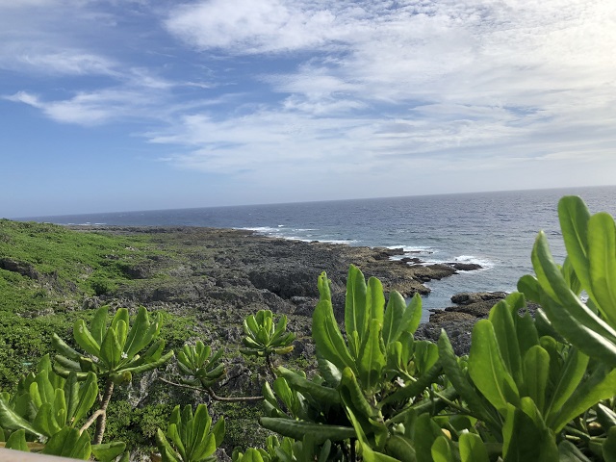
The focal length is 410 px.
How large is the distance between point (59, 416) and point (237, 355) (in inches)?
317

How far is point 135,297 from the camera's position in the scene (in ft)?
44.7

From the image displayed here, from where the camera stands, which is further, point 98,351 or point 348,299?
point 98,351

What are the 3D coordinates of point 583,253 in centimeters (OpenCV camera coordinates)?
(39, 3, 58)

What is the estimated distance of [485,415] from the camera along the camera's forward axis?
71 centimetres

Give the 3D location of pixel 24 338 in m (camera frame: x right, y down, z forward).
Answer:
(-5.56, 2.10, 8.06)

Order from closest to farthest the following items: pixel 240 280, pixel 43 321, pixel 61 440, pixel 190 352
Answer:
1. pixel 61 440
2. pixel 190 352
3. pixel 43 321
4. pixel 240 280

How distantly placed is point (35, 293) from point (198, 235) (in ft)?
105

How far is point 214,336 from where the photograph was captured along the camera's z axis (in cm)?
1005

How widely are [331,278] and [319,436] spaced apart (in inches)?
827

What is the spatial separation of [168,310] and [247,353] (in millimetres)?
10307

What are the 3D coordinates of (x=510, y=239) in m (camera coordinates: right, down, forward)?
(20.38, 0.82, 41.38)

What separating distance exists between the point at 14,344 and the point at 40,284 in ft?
19.2

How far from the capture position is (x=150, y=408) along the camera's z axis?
6.80 meters

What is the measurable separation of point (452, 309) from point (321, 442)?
19.1 meters

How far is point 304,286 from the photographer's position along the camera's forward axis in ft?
61.2

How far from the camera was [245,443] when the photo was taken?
6516mm

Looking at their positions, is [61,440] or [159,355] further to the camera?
[159,355]

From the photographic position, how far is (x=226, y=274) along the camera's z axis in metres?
19.4

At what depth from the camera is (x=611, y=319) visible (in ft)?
1.88

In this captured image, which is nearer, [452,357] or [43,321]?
[452,357]

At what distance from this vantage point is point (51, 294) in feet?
40.8

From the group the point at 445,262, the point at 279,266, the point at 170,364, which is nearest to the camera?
the point at 170,364
